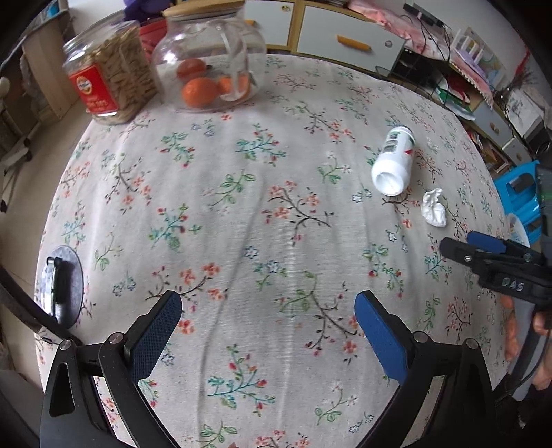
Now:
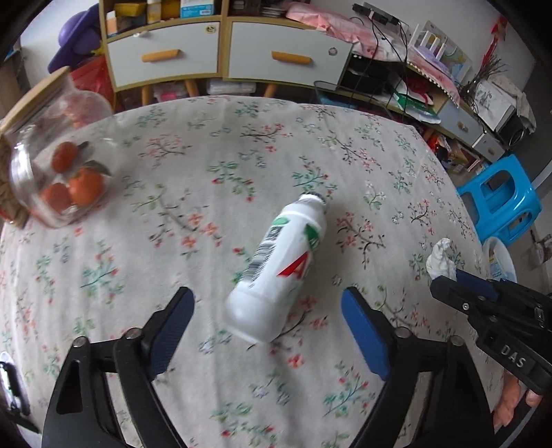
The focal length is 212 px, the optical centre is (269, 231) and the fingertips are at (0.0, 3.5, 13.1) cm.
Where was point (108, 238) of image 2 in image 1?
[263, 124]
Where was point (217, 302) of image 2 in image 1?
[360, 171]
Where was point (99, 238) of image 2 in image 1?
[254, 122]
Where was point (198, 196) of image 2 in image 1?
[333, 113]
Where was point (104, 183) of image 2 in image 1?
[251, 89]
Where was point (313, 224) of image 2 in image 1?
[412, 138]
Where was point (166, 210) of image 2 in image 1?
[313, 115]
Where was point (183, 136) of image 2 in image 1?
[306, 78]
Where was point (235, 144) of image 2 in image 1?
[346, 92]
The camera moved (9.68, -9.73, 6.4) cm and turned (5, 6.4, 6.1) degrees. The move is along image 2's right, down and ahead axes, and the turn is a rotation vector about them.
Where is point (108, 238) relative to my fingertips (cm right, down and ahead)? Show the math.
Match in image 1: (263, 124)
Lens distortion: too large to triangulate
Depth ≈ 13.9 cm
Right of the camera ≈ -13.5 cm
Down from the camera ≈ 0.6 cm
From the fingertips = (right, down, depth) - fingertips = (-13.5, 0.6, 13.9) - (0.0, 3.5, 13.1) = (-13.5, -2.9, 0.8) cm
Between the fingers? no
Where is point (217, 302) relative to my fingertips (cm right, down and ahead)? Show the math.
Match in image 1: (360, 171)
Lens distortion: too large to triangulate
Depth ≈ 13.6 cm
Right of the camera ≈ -3.6 cm
Down from the camera ≈ 4.8 cm
From the fingertips = (right, down, depth) - fingertips = (-3.6, 4.8, 13.6) - (0.0, 3.5, 13.1) = (-3.6, 1.3, 0.5) cm
Between the fingers? maybe
